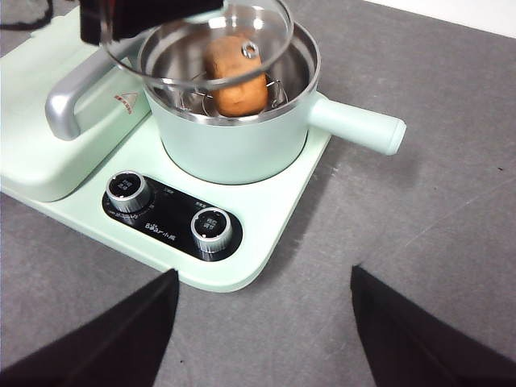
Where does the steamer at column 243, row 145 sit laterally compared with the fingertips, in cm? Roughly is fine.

2 cm left

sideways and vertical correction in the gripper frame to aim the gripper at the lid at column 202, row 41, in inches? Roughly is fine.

2 in left and 3 in up

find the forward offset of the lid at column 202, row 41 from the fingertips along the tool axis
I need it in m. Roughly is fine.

0.28 m

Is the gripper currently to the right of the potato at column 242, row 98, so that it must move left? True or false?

true

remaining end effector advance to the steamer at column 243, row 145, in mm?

190 mm

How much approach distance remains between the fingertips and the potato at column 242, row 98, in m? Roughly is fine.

0.22 m

